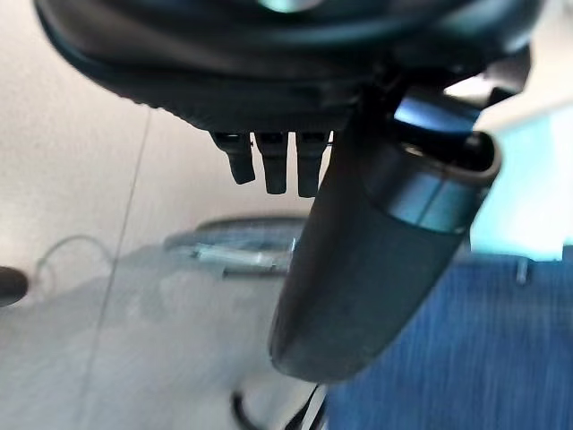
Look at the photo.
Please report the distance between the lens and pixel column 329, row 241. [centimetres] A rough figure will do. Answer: The depth is 7cm.
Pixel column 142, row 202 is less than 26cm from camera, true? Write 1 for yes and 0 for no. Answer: 0
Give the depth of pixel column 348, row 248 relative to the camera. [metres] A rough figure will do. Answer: Looks like 0.06m.
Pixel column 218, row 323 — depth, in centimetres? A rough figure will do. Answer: The depth is 64cm.
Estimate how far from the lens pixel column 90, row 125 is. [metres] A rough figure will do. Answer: 0.53m or so.
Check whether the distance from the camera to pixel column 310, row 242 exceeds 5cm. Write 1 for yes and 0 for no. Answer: 1
